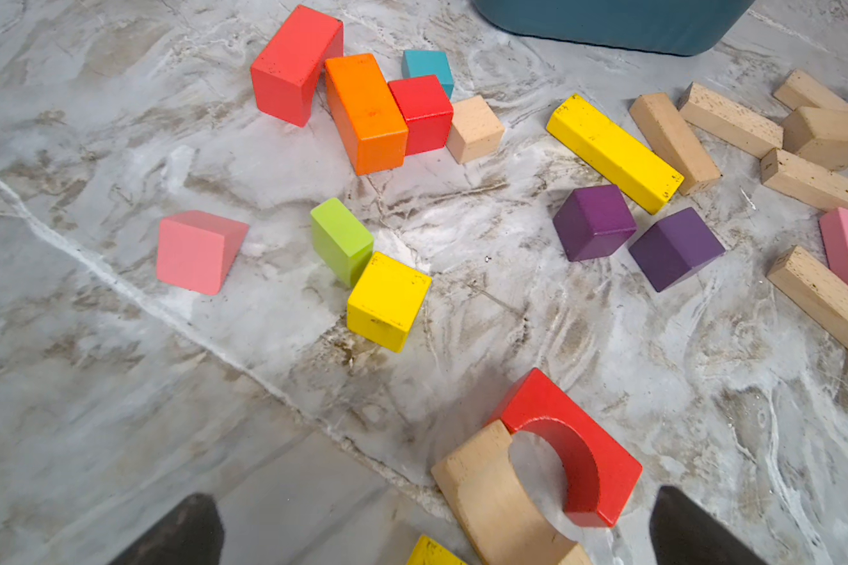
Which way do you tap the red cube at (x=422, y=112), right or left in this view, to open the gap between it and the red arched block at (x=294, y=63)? Right.
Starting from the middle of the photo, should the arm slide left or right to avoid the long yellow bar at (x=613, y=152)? Left.
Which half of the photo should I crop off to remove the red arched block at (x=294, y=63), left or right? Left.
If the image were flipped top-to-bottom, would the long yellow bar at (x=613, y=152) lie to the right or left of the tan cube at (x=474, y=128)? Right.
